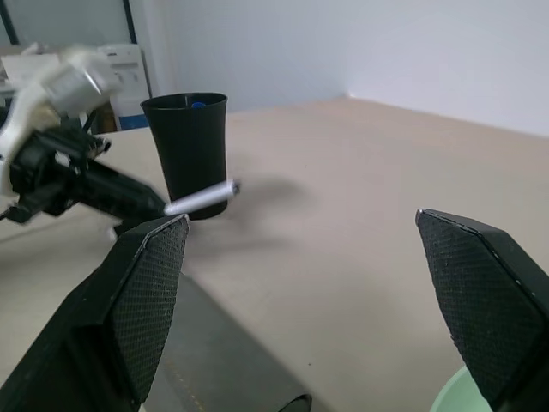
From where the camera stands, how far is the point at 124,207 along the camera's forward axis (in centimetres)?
25.8

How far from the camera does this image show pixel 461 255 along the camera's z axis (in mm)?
78

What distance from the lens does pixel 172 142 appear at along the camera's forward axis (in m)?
0.309

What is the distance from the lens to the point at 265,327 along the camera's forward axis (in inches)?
9.01

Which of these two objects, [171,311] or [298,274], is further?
[298,274]

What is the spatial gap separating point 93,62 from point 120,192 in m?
0.090

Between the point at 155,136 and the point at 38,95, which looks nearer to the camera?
the point at 38,95

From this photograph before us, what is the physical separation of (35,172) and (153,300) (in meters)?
0.207

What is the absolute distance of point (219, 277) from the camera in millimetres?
278

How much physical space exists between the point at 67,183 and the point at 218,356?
0.529ft

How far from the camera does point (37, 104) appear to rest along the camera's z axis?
8.64 inches

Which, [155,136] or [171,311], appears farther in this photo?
[155,136]

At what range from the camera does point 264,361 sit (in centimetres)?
19.7

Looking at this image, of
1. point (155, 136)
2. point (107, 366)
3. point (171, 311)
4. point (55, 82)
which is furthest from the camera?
point (155, 136)

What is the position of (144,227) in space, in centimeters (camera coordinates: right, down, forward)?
(-3.1, 0.6, 8.4)

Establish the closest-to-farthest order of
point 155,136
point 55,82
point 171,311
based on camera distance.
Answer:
1. point 171,311
2. point 55,82
3. point 155,136

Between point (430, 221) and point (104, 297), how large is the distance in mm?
83

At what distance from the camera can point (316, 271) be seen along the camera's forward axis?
0.279 metres

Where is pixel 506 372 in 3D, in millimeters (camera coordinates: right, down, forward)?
(44, 31, 63)

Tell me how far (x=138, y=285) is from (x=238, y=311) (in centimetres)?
18.7

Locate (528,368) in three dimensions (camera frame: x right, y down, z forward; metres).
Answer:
(0.046, 0.029, 0.059)

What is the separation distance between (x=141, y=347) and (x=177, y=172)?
27.3 centimetres

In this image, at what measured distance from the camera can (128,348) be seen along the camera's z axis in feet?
0.205
